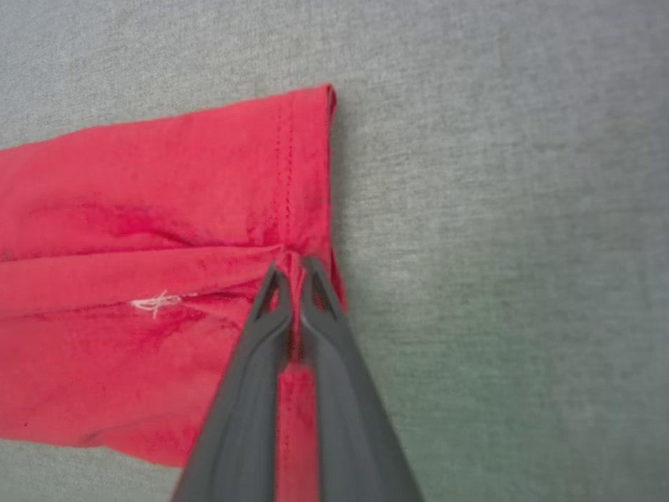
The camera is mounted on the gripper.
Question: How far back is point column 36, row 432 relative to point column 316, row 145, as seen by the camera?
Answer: Around 2.7cm.

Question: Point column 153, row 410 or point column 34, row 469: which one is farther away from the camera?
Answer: Point column 34, row 469.

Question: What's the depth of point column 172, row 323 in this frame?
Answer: Around 12.7cm.

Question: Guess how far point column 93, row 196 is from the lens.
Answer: Around 13.1cm.

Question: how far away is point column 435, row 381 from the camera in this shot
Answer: Around 11.0cm.

